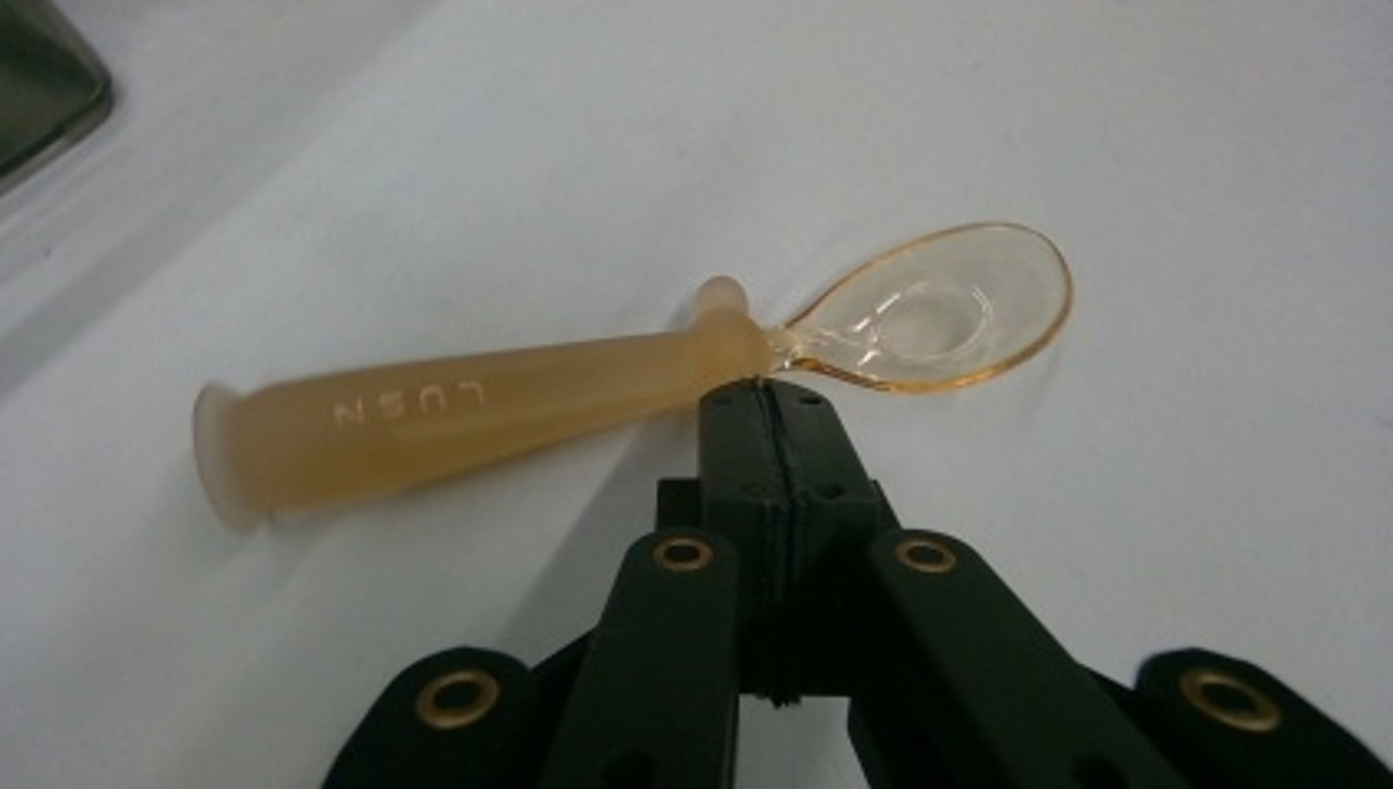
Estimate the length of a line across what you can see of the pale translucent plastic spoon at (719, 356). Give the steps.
True size: about 15.2 cm
Edge pixels: (198, 465), (1069, 283)
Size in pixels = sqrt((1069 - 198)^2 + (465 - 283)^2) = 890 px
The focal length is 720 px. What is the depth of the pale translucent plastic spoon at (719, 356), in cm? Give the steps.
Distance = focal length * true size / size in pixels = 720 * 15.2 / 890 = 12.3 cm
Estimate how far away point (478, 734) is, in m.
0.05
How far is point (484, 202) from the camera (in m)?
0.13
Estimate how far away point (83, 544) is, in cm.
10.2
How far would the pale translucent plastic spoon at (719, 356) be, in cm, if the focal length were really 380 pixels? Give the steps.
Distance = focal length * true size / size in pixels = 380 * 15.2 / 890 = 6.5 cm
